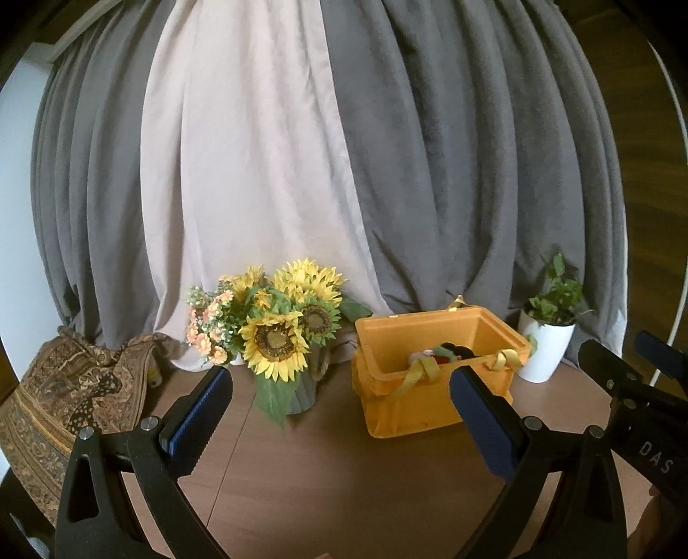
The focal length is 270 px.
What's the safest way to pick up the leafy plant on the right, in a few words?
Grip the white pot, keep upright
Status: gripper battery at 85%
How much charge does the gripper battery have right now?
The gripper battery is at 85%.
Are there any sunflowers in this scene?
Yes, there are sunflowers in the bouquet.
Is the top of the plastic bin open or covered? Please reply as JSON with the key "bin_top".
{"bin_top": "open"}
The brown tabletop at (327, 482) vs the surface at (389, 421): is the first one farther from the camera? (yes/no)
no
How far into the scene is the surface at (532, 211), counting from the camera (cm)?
about 47.0 cm
